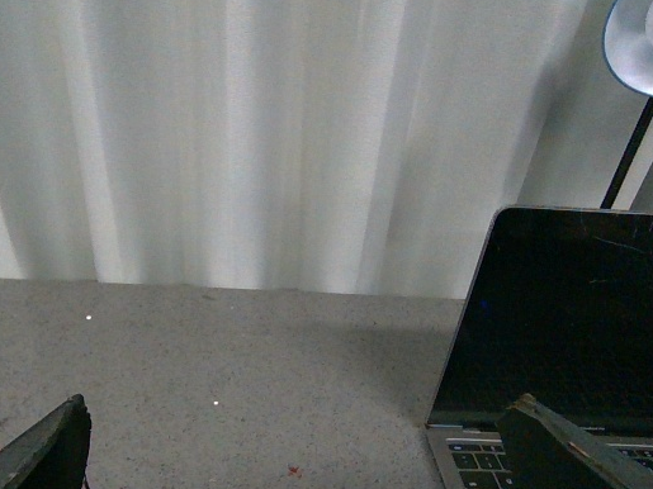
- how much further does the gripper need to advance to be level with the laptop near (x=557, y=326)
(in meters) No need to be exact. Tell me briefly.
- 0.24 metres ahead.
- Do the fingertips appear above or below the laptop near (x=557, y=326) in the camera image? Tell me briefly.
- The fingertips appear below the laptop near (x=557, y=326) in the camera image.
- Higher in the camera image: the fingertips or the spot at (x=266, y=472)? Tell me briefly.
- In the camera image, the fingertips appear higher than the spot at (x=266, y=472).
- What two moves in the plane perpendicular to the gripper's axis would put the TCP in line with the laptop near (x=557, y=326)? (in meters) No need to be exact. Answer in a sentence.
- It's 0.22 metres to the right and 0.13 metres down in the gripper's frame.
